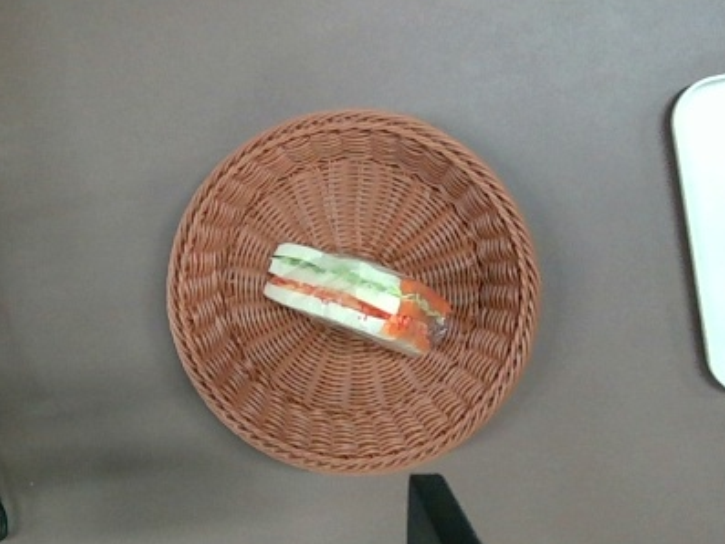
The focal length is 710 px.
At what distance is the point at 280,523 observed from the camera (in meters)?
0.645

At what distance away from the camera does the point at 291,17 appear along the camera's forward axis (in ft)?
1.909

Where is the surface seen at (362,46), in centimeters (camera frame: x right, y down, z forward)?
(-0.1, -18.8, 58.7)

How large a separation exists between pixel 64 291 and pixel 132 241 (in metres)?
0.078

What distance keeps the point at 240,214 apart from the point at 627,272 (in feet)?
1.077

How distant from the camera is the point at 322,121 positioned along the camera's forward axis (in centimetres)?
54.4

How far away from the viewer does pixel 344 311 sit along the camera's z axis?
0.511 meters

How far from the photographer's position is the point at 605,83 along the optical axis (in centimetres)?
59.6

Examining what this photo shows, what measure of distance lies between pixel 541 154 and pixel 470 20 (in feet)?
0.409

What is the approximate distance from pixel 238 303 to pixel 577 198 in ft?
0.980

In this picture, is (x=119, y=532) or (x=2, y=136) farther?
(x=119, y=532)

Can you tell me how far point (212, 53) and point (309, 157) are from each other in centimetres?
12.3

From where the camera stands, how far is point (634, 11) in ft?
1.928

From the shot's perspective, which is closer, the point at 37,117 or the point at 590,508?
the point at 37,117

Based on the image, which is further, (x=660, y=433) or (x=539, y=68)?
(x=660, y=433)

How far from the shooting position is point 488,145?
1.971 feet

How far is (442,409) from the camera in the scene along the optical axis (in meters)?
0.597

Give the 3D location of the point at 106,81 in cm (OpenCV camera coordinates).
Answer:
(-22.0, -16.4, 58.6)

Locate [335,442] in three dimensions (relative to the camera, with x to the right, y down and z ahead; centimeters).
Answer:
(-2.4, 14.2, 59.4)

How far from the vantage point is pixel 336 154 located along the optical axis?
579mm

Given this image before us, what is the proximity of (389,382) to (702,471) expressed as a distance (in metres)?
0.281
